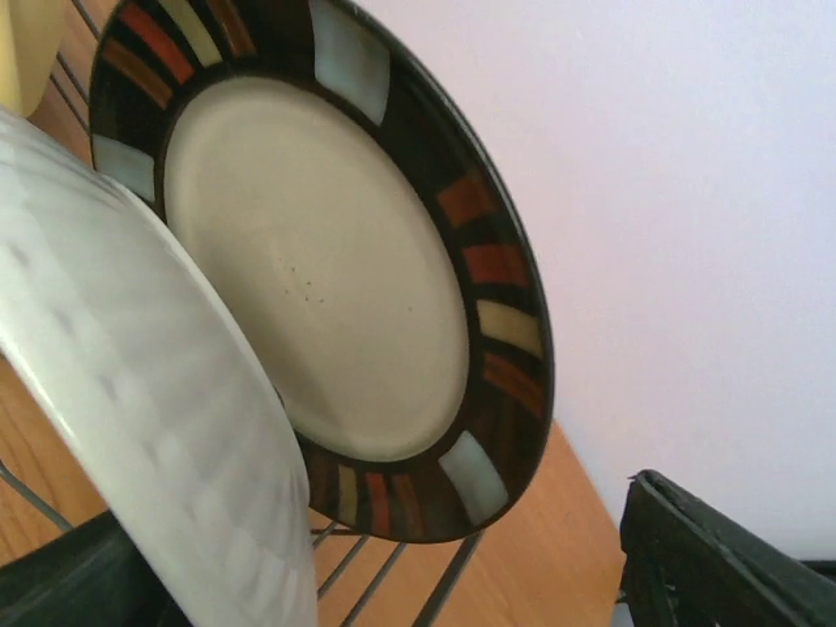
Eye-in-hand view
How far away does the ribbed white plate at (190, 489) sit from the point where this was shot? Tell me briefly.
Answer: Its depth is about 0.075 m.
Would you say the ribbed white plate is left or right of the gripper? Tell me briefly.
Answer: Should be left.
